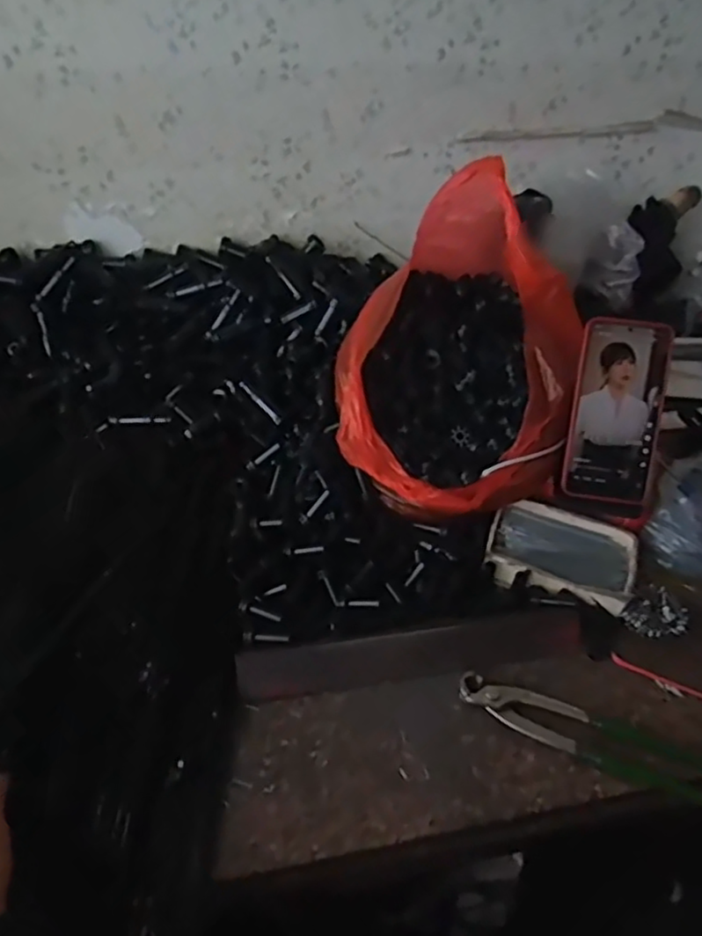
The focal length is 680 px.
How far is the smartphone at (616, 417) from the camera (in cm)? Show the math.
Edges: (635, 320), (607, 514)
Actual size across the view ~ 17.9 cm
Apparent size = sqrt((635 - 607)**2 + (514 - 320)**2) = 196 px
Distance = focal length * actual size / apparent size = 680 * 17.9 / 196 = 62.1 cm
